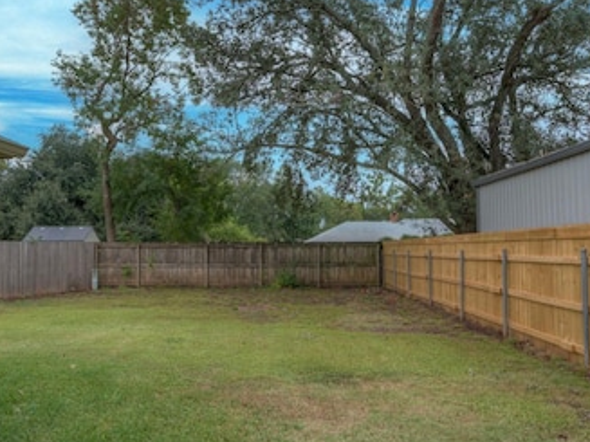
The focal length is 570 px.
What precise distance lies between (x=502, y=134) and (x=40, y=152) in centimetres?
2917

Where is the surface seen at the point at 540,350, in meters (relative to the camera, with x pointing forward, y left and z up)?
(7.41, -3.14, -1.67)

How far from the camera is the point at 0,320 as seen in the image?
11.0m

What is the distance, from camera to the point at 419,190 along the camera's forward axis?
15.0 m

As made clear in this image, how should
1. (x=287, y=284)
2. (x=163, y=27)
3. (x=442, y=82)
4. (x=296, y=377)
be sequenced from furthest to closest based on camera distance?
1. (x=163, y=27)
2. (x=287, y=284)
3. (x=442, y=82)
4. (x=296, y=377)

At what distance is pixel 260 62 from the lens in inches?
594

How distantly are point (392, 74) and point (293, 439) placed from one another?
1025cm

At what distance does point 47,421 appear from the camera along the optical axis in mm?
4387

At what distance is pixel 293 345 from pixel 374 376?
7.07ft

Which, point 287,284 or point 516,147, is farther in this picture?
point 287,284

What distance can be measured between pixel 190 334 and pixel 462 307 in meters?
5.04

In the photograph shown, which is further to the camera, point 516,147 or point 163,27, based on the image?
point 163,27

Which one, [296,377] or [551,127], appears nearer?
[296,377]

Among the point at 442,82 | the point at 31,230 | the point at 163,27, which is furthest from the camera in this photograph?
the point at 31,230

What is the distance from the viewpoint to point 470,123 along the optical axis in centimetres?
1515

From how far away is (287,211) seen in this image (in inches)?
753

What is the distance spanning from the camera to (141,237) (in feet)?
98.1

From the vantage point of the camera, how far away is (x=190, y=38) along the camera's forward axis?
50.5 ft

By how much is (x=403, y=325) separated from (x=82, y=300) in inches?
366

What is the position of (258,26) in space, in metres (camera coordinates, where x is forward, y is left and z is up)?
(15.02, 0.97, 5.11)

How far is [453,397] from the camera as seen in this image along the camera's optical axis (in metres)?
5.19

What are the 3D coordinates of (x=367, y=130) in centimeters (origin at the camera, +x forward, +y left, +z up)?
(1514, -188, 236)

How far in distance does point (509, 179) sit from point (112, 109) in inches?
640
